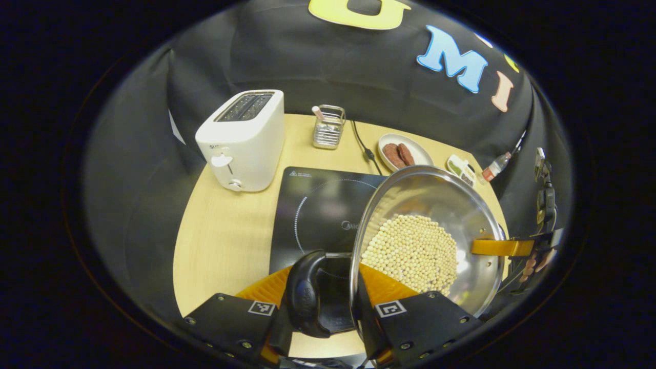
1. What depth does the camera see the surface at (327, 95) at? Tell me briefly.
Roughly 36.3 centimeters from the viewpoint.
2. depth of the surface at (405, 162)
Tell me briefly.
Somewhere near 32.8 centimeters.
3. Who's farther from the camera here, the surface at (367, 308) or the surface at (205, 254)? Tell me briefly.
The surface at (205, 254) is deeper.
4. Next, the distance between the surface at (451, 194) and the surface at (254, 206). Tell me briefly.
The distance is about 31.6 centimeters.
